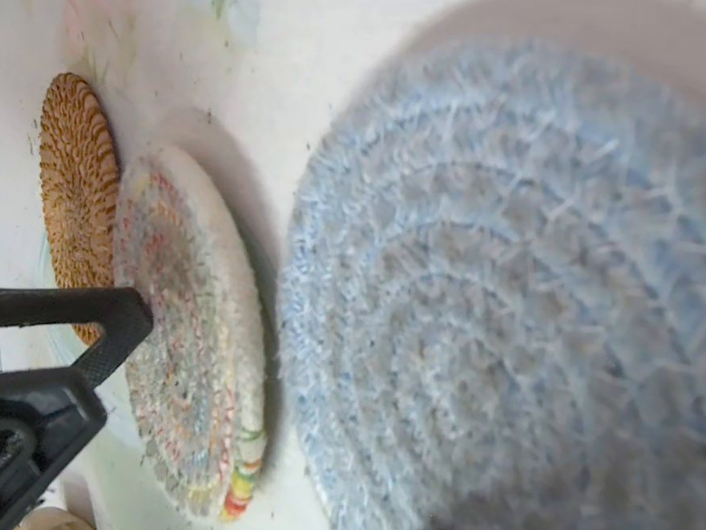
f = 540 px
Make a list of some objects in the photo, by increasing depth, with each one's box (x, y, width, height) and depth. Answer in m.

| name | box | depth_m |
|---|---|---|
| multicolored woven coaster | [115, 146, 151, 375] | 0.152 |
| multicolored woven coaster | [39, 73, 80, 271] | 0.211 |

